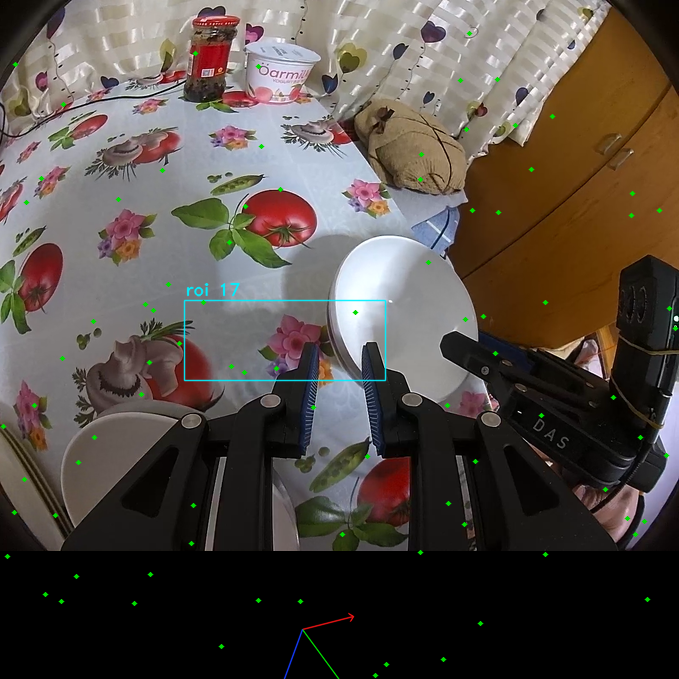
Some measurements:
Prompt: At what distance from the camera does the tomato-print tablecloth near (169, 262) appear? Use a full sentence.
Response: The tomato-print tablecloth near (169, 262) has a depth from the camera of 6.7 in.

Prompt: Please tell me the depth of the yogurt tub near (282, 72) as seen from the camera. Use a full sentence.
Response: The camera sees the yogurt tub near (282, 72) at a depth of 10.4 in.

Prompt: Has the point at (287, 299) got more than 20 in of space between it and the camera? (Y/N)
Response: N

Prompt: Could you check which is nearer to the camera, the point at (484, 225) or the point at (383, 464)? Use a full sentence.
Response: The point at (484, 225) and the point at (383, 464) differ in depth, and the closer of them is the point at (383, 464).

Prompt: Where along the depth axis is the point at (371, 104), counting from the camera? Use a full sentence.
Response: The point at (371, 104) is at a depth of 20.1 in.

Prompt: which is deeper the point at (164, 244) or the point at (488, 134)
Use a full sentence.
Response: Of the two, the point at (164, 244) and the point at (488, 134), the farther is the point at (488, 134).

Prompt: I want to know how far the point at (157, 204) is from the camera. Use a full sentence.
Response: The image puts the point at (157, 204) at a depth of 7.2 in.

